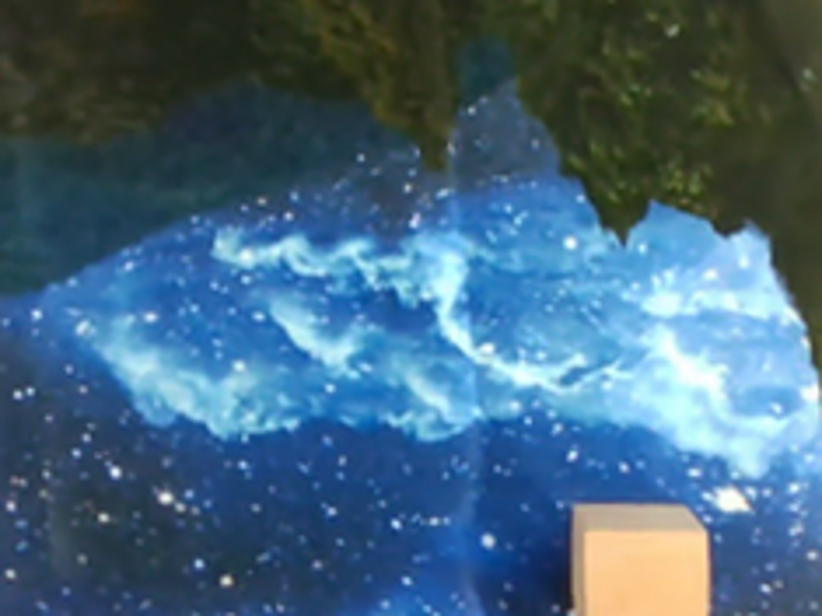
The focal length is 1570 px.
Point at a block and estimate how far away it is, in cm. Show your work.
Pixel: (638, 540)
Edges: (575, 581), (708, 581)
Size in the image = 708 - 575 = 133 px
Physical size ~ 3.2 cm
Depth = focal length * physical size / size in the image = 1570 * 3.2 / 133 = 37.8 cm
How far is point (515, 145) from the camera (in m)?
0.396
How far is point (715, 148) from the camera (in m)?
0.396
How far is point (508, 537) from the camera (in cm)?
40.5
